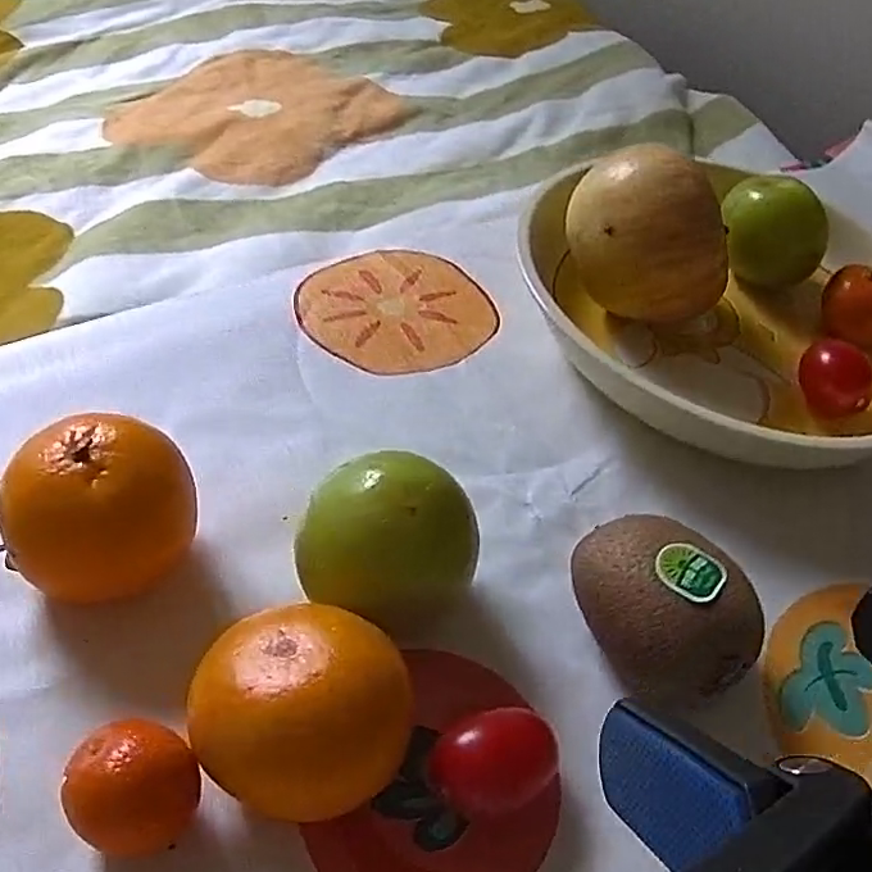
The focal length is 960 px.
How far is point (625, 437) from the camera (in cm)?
34.2
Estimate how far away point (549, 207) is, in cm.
39.0
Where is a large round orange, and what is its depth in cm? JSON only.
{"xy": [298, 711], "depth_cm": 22.5}
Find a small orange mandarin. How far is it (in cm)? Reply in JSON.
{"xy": [131, 784], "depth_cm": 22.5}
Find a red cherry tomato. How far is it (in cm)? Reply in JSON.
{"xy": [493, 759], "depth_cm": 23.5}
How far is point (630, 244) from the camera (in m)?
0.337
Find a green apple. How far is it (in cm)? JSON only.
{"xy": [387, 530], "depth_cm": 26.0}
